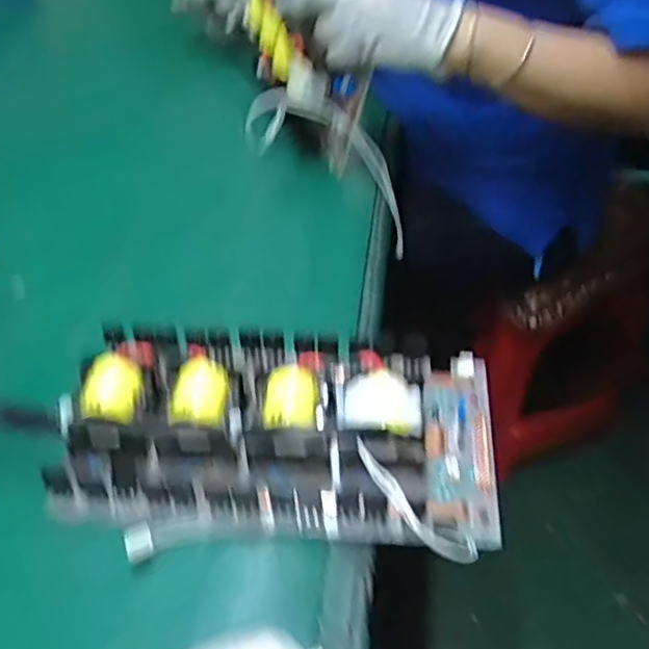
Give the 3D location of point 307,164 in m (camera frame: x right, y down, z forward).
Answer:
(-0.018, -0.169, 0.696)

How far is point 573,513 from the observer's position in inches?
45.53

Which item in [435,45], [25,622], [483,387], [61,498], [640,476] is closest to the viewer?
[25,622]

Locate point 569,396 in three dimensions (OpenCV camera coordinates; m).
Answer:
(0.475, 0.140, 1.269)

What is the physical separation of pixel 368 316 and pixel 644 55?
0.33 m

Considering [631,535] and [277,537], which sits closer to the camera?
[277,537]

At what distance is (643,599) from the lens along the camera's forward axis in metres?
1.08

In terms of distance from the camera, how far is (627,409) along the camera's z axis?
1.26 meters

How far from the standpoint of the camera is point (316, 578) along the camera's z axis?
40.0cm

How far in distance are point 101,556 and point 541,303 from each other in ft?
2.25

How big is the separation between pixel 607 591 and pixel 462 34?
93.1cm

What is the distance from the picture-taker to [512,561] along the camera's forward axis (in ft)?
3.60

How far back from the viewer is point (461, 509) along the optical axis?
16.46 inches

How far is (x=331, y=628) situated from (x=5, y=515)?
0.22m

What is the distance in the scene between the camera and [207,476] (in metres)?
0.44

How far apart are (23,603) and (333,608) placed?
18.2 centimetres

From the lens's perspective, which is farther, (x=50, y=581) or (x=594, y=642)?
(x=594, y=642)

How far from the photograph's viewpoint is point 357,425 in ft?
1.36

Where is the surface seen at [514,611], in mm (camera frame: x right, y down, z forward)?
(305, 460, 1062)

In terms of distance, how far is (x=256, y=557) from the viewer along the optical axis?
410 millimetres

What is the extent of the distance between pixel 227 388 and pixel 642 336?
109.9 centimetres

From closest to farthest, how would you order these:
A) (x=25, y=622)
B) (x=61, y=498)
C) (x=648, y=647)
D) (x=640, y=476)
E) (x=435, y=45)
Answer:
1. (x=25, y=622)
2. (x=61, y=498)
3. (x=435, y=45)
4. (x=648, y=647)
5. (x=640, y=476)

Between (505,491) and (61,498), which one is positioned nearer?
(61,498)
